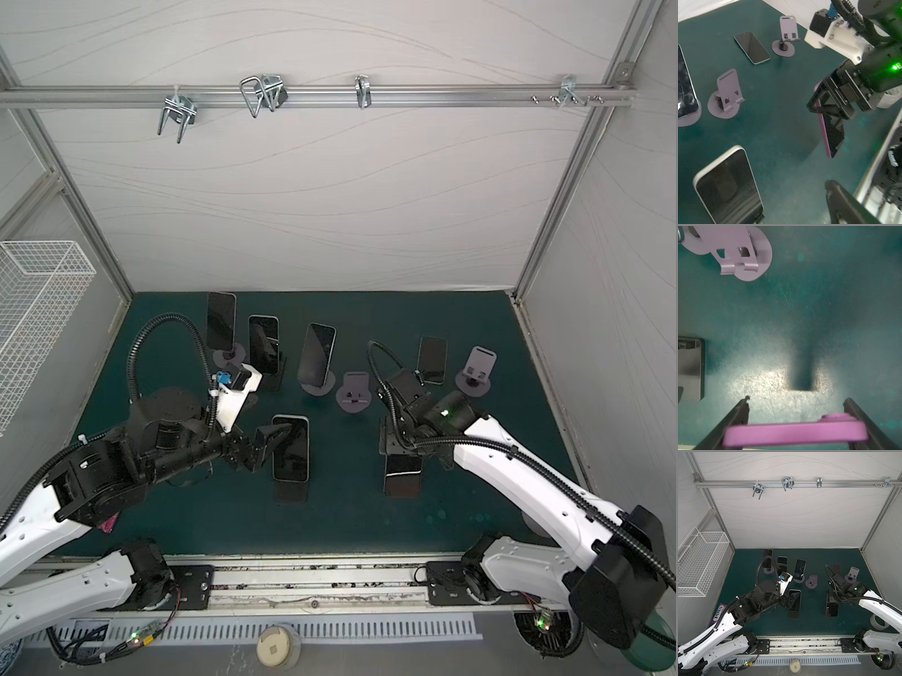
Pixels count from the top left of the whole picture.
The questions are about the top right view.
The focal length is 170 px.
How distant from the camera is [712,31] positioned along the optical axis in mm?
552

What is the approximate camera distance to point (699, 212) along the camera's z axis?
30.6cm

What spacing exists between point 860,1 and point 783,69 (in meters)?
0.383

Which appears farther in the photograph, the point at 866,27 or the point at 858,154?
the point at 858,154

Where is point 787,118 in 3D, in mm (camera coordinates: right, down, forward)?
(-9, 14, 468)

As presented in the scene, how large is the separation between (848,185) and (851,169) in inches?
1.40

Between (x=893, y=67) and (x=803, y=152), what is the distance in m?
0.263

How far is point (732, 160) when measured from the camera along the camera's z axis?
20.9cm

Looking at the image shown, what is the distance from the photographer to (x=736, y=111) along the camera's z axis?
0.429m

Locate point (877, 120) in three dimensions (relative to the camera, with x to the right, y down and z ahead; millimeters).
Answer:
(237, 18, 557)

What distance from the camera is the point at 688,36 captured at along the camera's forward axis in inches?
19.99

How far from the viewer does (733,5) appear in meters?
0.670

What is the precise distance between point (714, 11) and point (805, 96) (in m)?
0.488

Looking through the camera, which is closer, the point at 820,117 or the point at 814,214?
the point at 820,117

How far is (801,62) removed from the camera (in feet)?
1.968

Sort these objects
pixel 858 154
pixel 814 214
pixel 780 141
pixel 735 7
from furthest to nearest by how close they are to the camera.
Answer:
pixel 735 7
pixel 858 154
pixel 780 141
pixel 814 214

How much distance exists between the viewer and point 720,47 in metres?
0.523
